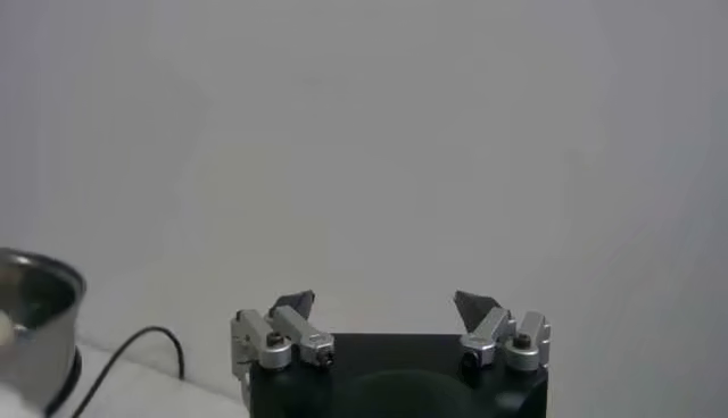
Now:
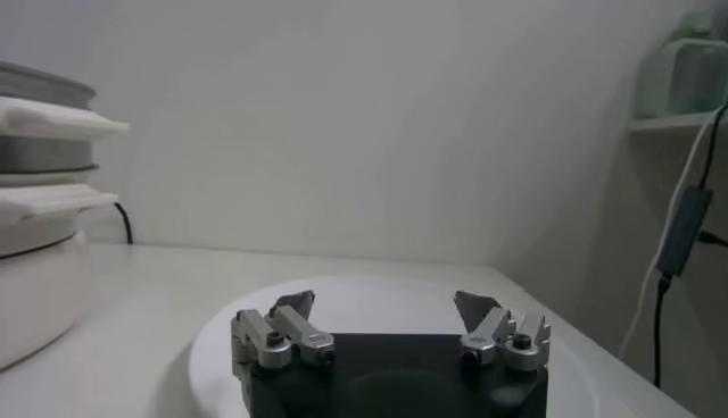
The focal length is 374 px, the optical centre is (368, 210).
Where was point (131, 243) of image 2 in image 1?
[182, 379]
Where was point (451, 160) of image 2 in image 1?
[606, 369]
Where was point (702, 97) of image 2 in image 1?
out of view
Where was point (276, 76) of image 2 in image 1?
[358, 217]
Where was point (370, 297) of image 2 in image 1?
out of view
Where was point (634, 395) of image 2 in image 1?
out of view
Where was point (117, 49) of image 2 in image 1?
[196, 170]
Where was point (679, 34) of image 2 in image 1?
out of view
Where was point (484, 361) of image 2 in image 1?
on the gripper
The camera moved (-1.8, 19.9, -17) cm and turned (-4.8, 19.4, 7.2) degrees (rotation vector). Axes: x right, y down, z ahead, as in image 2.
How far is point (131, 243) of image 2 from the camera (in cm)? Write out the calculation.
Match in image 1: (182, 379)
Lens distortion: small
With the camera's turn undone = (182, 379) rotated by (4.8, -19.4, -7.2) degrees = (27, 416)
Disparity in y = 416 − 243 = 173 px
Pixels from centre = 416 − 210 = 206 px
Depth = (focal length × move down − pixels from centre × move ahead) ÷ disparity = (374 × 19.9 − 206 × (-17)) ÷ 173 = (7442.6 − (-3502)) ÷ 173 = 10944.6 ÷ 173 = 63.3 cm
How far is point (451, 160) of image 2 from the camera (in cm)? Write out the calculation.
Match in image 1: (606, 369)
Lens distortion: small
With the camera's turn undone = (606, 369) rotated by (4.8, -19.4, -7.2) degrees = (464, 296)
Disparity in y = 296 − 160 = 136 px
Pixels from centre = 296 − 210 = 86 px
Depth = (focal length × move down − pixels from centre × move ahead) ÷ disparity = (374 × 19.9 − 86 × (-17)) ÷ 136 = (7442.6 − (-1462)) ÷ 136 = 8904.6 ÷ 136 = 65.5 cm
